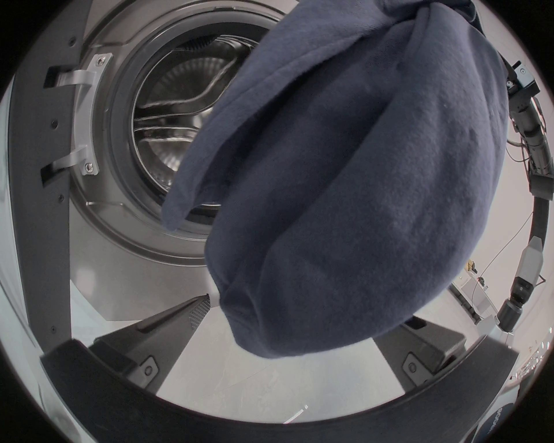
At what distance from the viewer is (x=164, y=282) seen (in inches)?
9.19

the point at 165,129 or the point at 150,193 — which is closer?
the point at 150,193

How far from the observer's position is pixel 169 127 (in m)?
0.307

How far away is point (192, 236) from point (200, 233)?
13mm

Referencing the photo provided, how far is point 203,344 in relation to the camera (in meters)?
0.300

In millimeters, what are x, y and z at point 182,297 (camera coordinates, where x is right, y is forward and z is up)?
(-217, 289, -178)

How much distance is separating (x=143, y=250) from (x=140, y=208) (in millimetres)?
73

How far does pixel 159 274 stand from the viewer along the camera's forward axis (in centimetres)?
21.6

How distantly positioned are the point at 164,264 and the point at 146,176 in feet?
0.476

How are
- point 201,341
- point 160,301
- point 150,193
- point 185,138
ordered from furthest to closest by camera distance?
point 185,138, point 201,341, point 160,301, point 150,193

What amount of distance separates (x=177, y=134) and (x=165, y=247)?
0.325 metres

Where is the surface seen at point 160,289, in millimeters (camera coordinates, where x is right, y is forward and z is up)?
(-232, 238, -138)

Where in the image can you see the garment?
(357, 190)

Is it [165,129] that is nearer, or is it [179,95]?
[179,95]

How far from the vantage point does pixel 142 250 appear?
178 mm

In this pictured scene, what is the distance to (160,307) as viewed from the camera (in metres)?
0.270

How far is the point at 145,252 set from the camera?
18.3cm

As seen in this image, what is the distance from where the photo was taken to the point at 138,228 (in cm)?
16.1
